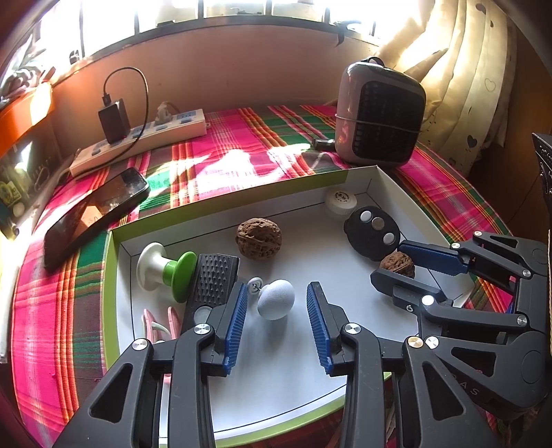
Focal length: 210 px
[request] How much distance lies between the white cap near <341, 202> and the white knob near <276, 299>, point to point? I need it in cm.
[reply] 10 cm or so.
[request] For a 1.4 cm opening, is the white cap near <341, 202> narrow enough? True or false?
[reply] False.
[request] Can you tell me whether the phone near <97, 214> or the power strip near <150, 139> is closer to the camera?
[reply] Pretty sure it's the phone.
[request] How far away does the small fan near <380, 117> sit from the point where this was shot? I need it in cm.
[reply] Approximately 19 cm.
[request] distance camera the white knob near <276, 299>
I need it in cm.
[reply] Depth: 11 cm.
